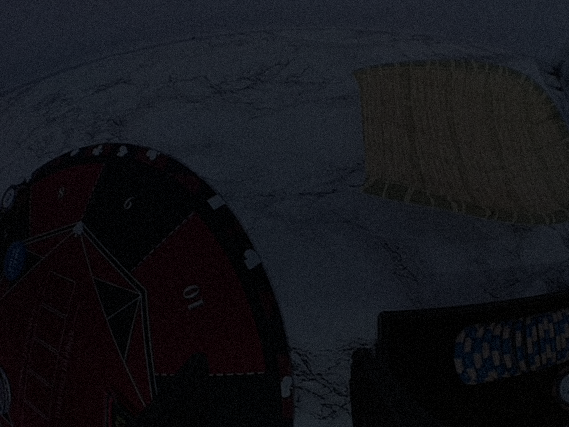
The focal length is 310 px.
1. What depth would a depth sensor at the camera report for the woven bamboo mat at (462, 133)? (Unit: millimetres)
About 232 mm.
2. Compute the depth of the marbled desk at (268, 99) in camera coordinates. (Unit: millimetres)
About 290 mm.
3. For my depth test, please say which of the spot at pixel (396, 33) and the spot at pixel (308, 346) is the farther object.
The spot at pixel (396, 33).
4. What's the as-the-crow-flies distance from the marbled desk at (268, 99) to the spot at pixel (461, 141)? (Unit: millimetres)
About 187 mm.
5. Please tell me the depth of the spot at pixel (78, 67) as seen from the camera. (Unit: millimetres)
About 409 mm.
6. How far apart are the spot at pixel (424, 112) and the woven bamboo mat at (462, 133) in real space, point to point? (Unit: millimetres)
About 40 mm.
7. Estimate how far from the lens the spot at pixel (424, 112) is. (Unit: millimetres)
About 237 mm.
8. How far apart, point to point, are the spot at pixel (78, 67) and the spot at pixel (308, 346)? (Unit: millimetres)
About 539 mm.
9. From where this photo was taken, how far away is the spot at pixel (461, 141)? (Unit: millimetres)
About 229 mm.
